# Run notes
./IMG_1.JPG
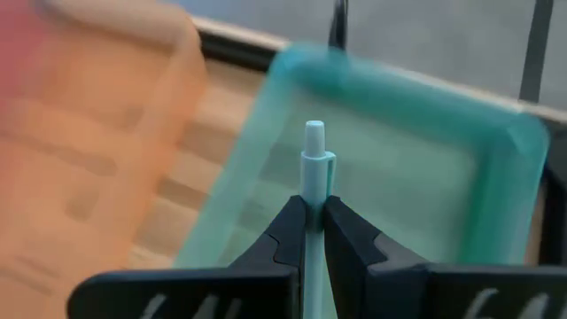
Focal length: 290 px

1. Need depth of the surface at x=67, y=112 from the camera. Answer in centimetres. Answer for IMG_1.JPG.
about 28.0 centimetres
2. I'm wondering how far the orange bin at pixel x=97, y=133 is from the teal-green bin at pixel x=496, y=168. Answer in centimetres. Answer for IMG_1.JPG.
about 35.0 centimetres
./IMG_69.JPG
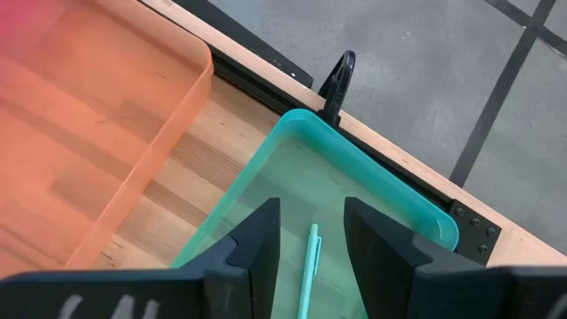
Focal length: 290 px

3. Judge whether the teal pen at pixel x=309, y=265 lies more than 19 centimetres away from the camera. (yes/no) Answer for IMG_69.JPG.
yes
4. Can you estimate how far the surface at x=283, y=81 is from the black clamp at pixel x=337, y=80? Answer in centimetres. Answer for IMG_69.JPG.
about 5.6 centimetres
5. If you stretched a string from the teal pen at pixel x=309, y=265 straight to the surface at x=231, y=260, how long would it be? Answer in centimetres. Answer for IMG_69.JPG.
about 24.4 centimetres
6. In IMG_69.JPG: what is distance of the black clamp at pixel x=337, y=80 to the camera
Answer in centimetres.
about 29.0 centimetres
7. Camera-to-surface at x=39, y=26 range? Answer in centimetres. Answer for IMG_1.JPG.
about 28.2 centimetres
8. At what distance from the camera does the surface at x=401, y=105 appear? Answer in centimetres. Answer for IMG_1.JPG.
about 24.3 centimetres
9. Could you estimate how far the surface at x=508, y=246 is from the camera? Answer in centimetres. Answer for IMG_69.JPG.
about 32.5 centimetres
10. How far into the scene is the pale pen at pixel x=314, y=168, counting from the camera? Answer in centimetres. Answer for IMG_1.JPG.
about 9.2 centimetres
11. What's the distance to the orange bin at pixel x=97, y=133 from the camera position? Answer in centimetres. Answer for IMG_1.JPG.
about 27.3 centimetres
